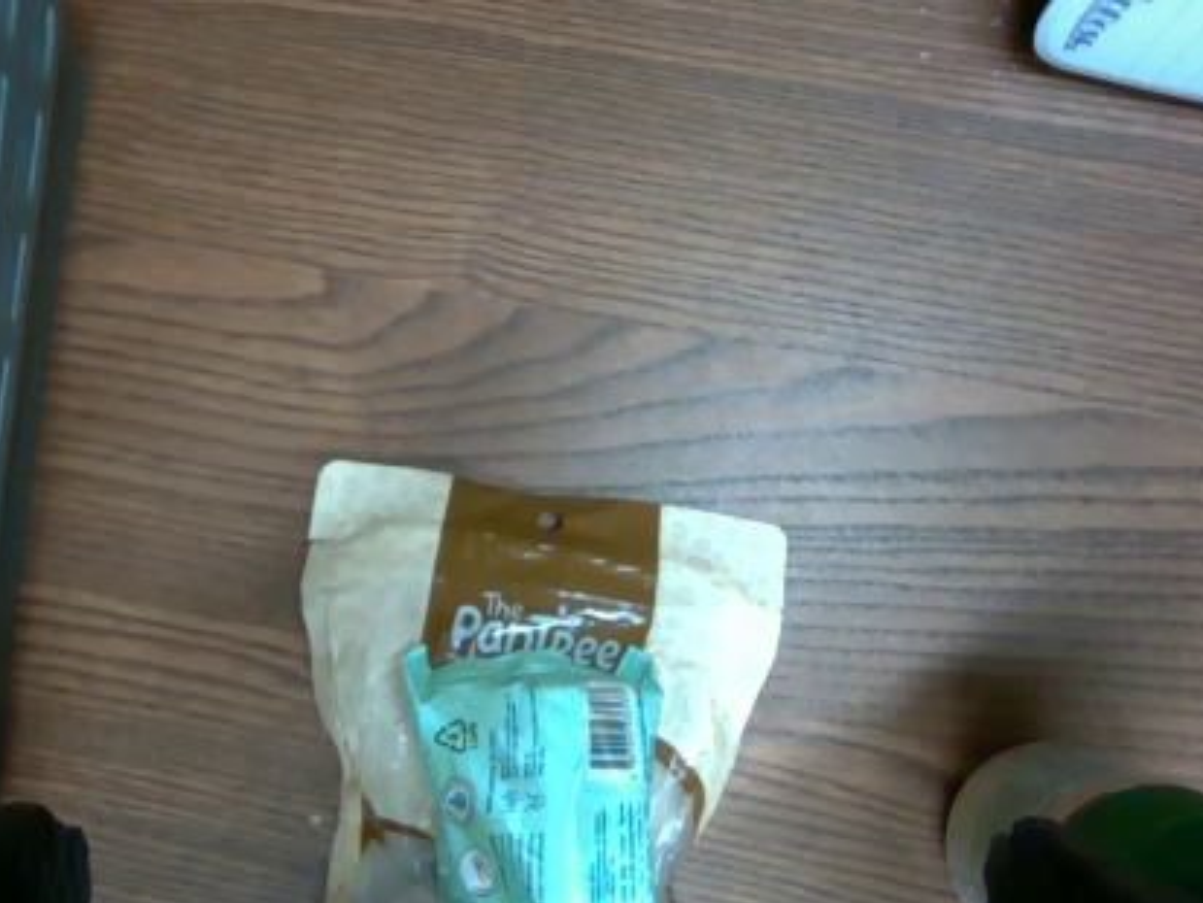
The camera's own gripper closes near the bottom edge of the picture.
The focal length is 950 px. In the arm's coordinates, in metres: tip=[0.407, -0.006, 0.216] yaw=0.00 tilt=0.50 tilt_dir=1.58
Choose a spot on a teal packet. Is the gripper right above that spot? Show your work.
Teal packet: at (534, 723)
Going straight down, the gripper lands at: (528, 668)
Gap right in the picture ≈ 0.002 m
Gap up in the picture ≈ -0.014 m
Picture right, in the arm's axes = (cos(yaw), sin(yaw)) = (cos(0.00), sin(0.00)) = (1.000, 0.000)
Picture up, in the arm's axes = (-sin(yaw), cos(yaw)) = (0.000, 1.000)
Move = gap right × picture right + gap up × picture up = 0.002 × (1.000, 0.000) + (-0.014) × (0.000, 1.000) = (0.002, -0.014) m
Goal = tip + move = (0.407, -0.006) + (0.002, -0.014) = (0.409, -0.020) m
Distance to move = √(0.002² + (-0.014)²) = 0.014 m
Lined up (within 0.02 m)? 0.014 < 0.02, so yes
